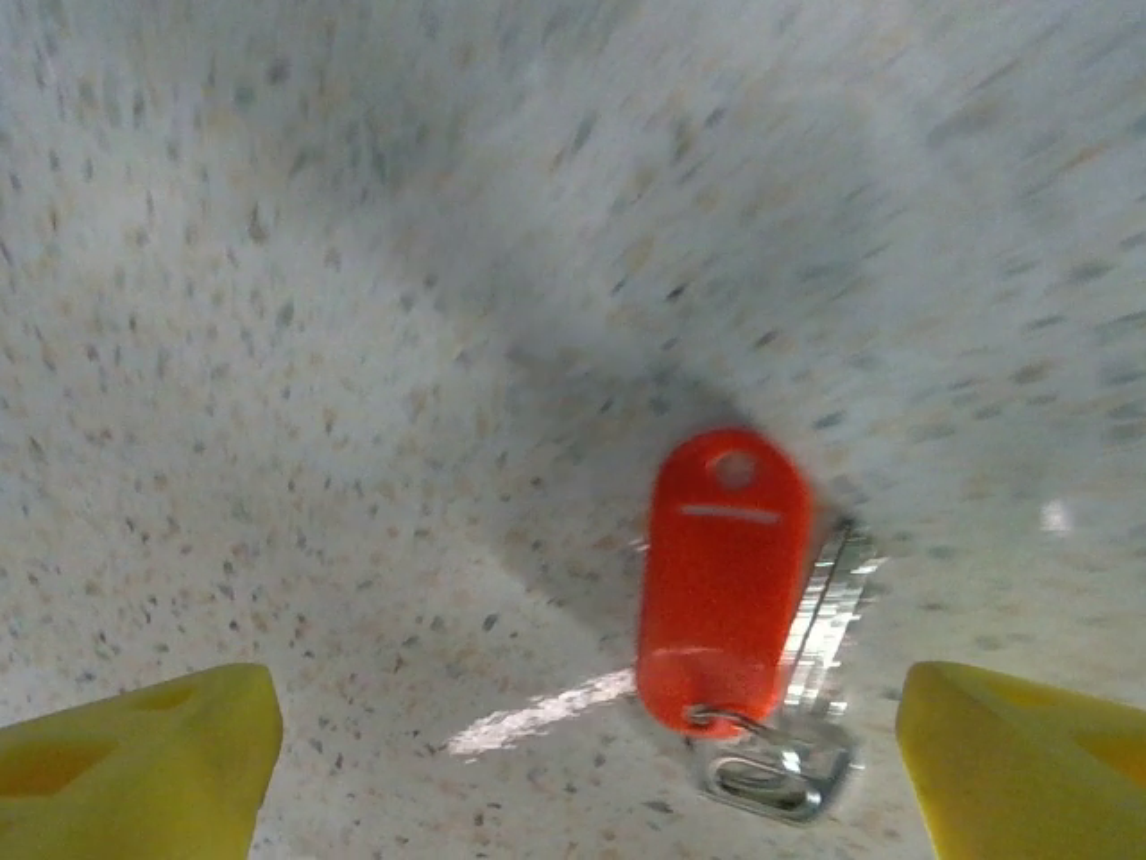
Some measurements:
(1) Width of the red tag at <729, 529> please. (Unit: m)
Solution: 0.02 m
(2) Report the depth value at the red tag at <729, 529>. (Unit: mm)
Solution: 97 mm
